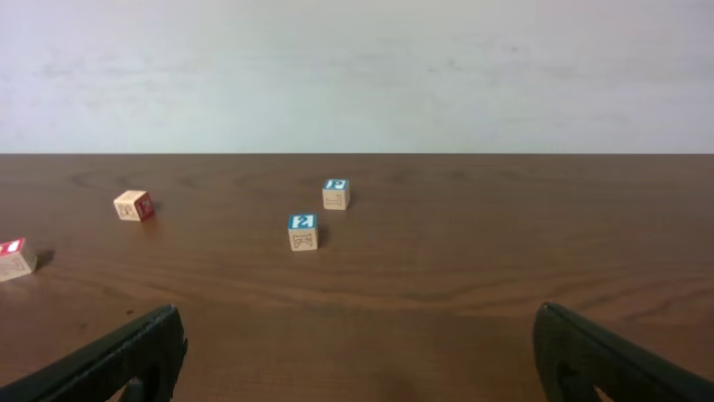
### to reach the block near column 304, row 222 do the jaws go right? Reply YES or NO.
NO

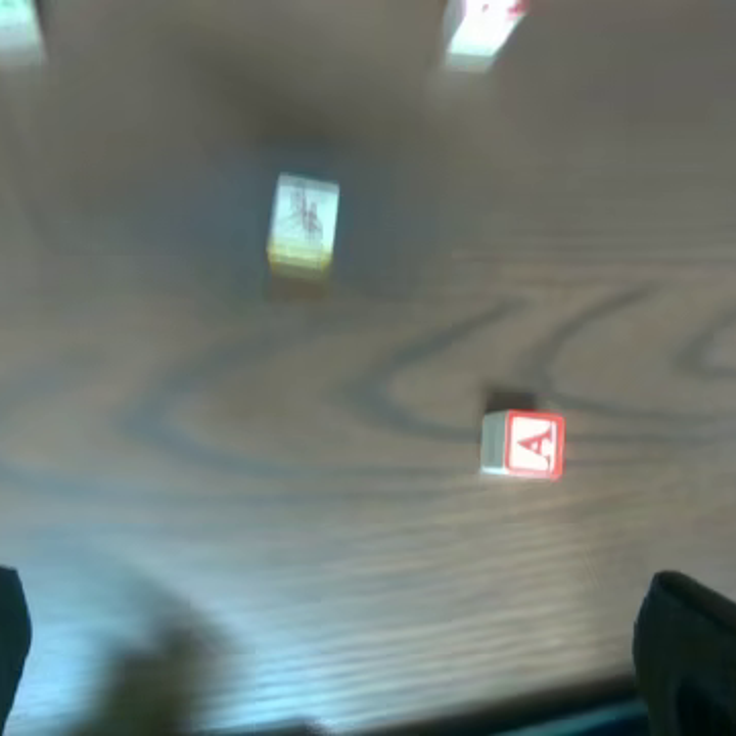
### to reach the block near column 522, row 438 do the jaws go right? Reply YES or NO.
YES

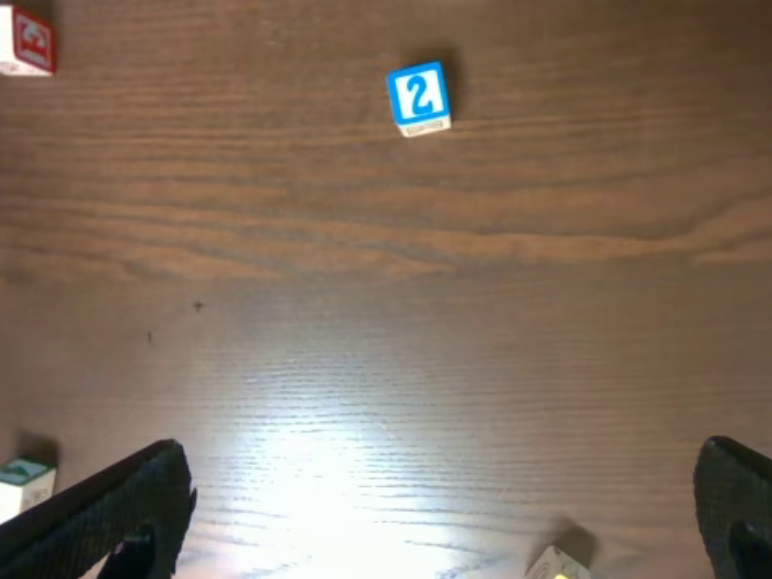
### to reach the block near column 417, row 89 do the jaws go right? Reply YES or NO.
NO

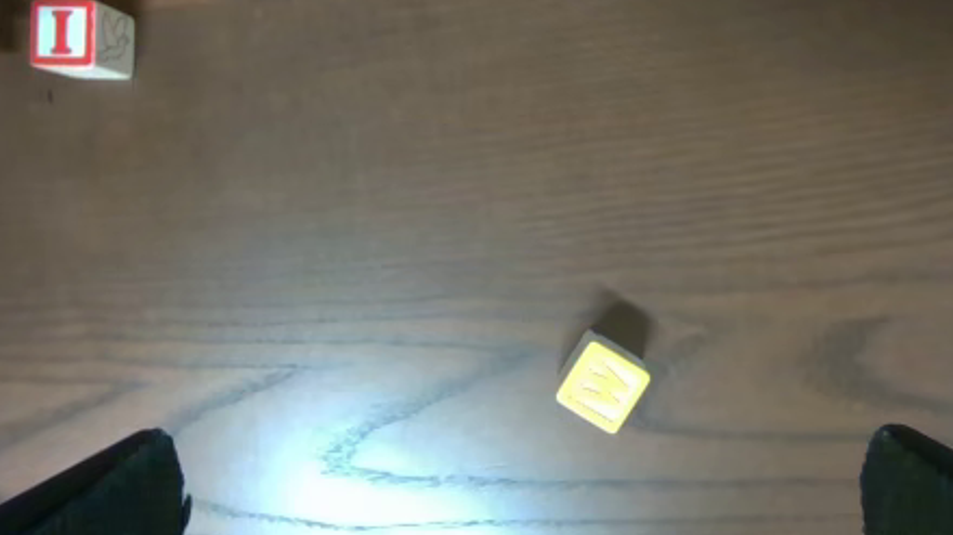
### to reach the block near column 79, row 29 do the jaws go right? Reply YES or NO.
NO

